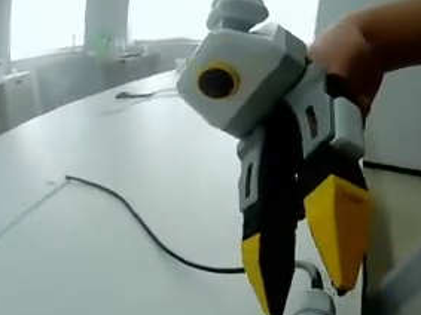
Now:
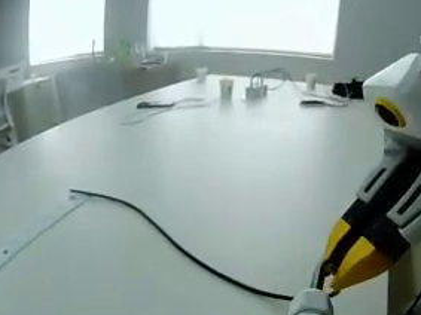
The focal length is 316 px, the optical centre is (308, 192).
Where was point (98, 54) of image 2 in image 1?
[79, 48]
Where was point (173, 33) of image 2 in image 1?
[152, 26]
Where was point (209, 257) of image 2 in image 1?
[184, 237]
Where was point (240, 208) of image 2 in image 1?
[216, 190]
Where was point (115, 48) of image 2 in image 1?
[95, 42]
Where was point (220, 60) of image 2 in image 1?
hidden
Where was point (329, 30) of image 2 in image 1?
[309, 21]
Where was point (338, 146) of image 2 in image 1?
hidden
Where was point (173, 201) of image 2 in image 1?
[150, 184]
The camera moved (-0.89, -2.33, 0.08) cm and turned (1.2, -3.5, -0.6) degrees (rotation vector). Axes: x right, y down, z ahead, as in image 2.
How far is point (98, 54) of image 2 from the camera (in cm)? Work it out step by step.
In image 1: (79, 48)
Lens distortion: too large to triangulate
Depth by eye ~ 269.5 cm
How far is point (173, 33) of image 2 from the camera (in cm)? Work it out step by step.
In image 1: (152, 26)
Lens distortion: too large to triangulate
Depth by eye ~ 249.2 cm
